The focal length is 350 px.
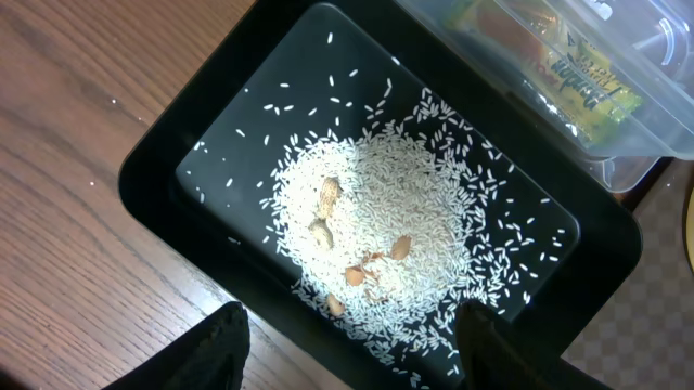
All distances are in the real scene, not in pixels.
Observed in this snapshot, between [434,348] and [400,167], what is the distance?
0.131 m

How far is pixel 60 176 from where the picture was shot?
0.233 m

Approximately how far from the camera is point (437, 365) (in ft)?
0.822

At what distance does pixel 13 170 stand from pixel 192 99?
0.142 metres

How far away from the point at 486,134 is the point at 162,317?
0.256 m

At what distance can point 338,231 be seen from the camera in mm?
238

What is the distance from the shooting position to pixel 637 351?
257mm

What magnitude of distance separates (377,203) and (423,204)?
3.1 cm

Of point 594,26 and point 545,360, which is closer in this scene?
point 545,360

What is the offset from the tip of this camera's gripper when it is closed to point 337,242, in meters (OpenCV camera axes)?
(-0.007, -0.003, 0.143)

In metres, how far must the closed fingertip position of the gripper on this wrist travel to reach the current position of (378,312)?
0.159

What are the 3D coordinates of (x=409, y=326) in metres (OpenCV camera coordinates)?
(0.042, 0.092, 0.247)

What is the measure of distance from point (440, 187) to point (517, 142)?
2.23 inches

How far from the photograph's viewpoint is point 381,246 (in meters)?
0.239

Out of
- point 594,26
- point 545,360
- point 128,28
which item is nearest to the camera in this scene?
point 545,360

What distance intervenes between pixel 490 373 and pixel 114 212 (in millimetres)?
249

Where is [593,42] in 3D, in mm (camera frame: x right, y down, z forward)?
(148, -93, 211)

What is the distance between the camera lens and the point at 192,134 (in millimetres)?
227

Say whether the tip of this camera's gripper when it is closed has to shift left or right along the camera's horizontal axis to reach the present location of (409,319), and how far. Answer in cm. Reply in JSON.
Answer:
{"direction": "right", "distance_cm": 4.3}

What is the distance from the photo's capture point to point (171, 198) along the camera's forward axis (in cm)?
23.3

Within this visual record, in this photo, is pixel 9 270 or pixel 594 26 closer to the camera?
pixel 594 26

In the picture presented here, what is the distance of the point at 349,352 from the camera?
9.40 inches

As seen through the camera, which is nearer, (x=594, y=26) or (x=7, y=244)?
(x=594, y=26)

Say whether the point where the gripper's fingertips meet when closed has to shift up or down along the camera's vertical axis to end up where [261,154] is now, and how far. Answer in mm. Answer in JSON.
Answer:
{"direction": "up", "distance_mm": 61}

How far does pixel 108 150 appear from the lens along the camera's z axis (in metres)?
0.234

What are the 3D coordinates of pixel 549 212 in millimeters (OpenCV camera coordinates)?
(141, 12, 248)

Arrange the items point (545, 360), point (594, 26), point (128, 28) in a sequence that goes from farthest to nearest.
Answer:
point (128, 28)
point (594, 26)
point (545, 360)
